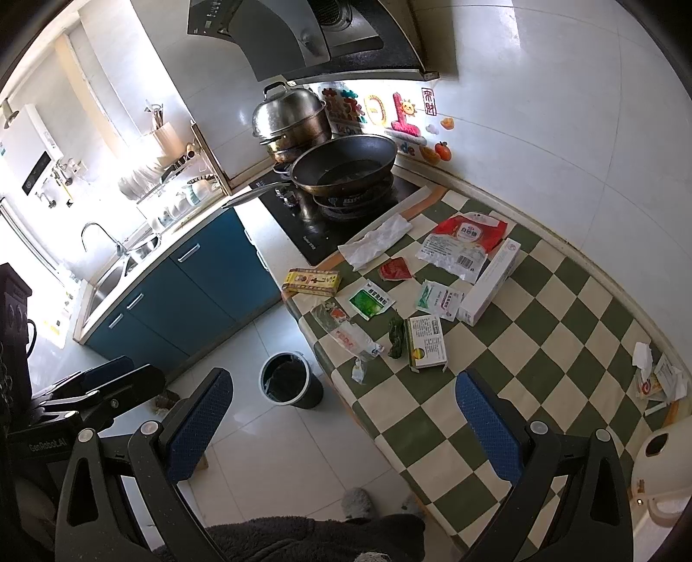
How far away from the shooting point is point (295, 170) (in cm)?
73.0

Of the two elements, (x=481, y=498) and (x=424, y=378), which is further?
(x=424, y=378)

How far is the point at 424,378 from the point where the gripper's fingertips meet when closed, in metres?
0.362

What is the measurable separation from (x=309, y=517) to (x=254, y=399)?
2.363ft

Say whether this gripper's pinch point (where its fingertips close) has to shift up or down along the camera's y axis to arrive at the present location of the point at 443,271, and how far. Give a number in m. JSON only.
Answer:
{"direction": "up", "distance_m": 0.087}

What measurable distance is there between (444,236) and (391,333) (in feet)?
0.931

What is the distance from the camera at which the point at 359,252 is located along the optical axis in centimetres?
64.9

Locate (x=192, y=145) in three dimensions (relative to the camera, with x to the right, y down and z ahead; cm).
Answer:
(-69.7, -68.3, 94.0)

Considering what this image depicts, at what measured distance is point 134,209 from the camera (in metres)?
1.221

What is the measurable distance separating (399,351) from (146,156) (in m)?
1.348

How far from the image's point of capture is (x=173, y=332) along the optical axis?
1.340 metres

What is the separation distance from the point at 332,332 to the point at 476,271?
12.98 inches

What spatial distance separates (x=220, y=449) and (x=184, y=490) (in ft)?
1.476

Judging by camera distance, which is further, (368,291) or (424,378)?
(368,291)

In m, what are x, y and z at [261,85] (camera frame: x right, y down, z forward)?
(-0.377, -0.953, 0.894)

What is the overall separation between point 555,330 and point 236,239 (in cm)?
132.5

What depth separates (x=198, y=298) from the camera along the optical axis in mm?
1319

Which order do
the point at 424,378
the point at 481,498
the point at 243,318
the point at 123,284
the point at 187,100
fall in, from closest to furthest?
the point at 481,498 < the point at 424,378 < the point at 187,100 < the point at 123,284 < the point at 243,318

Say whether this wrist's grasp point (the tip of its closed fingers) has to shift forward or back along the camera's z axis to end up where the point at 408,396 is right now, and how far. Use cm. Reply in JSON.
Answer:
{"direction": "forward", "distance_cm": 30.3}

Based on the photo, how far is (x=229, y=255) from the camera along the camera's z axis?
1281mm

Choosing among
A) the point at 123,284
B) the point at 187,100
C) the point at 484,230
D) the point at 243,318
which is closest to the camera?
the point at 484,230

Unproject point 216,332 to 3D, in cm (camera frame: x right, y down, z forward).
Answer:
(-80.3, 24.0, 154.4)

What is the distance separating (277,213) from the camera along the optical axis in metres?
0.880

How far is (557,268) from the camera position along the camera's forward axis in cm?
45.7

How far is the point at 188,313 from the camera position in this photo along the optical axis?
1.333 metres

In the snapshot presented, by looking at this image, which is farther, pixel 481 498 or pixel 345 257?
pixel 345 257

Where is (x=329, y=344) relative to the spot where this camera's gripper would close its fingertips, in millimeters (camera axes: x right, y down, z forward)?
(-30, 66, 404)
